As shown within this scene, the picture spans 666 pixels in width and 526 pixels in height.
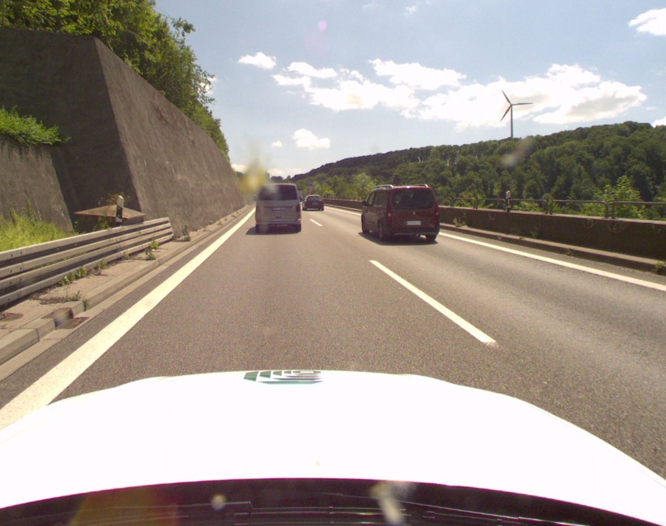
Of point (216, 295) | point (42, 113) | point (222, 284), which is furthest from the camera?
point (42, 113)

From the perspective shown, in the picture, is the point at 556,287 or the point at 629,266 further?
the point at 629,266

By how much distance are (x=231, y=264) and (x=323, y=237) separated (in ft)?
21.9

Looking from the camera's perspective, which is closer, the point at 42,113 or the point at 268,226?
the point at 42,113

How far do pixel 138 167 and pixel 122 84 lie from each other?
281cm

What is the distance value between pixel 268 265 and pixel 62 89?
733 centimetres

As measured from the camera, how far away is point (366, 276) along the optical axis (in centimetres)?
901

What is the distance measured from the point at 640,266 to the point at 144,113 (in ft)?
46.6

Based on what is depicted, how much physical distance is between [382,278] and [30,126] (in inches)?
346

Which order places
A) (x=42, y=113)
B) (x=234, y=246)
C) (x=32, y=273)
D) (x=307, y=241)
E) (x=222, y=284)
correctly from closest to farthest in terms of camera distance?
(x=32, y=273), (x=222, y=284), (x=42, y=113), (x=234, y=246), (x=307, y=241)

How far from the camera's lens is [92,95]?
11.5m

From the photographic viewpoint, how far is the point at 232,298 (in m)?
7.01

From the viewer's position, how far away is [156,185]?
1399 centimetres

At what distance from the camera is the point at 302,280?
8432 mm

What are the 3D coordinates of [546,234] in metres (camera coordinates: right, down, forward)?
(5.92, -0.88, 14.22)

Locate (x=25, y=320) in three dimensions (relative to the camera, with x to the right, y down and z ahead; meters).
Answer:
(-3.54, 0.66, 5.17)

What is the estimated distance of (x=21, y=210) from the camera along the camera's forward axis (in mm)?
8678

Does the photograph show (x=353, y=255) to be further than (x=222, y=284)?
Yes

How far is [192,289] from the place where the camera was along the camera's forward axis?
301 inches

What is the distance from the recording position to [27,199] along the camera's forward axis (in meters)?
9.00

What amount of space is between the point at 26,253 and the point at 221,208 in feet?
74.8

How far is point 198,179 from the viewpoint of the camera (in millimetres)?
22621

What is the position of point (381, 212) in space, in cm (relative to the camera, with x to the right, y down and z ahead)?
(148, -164, 1536)
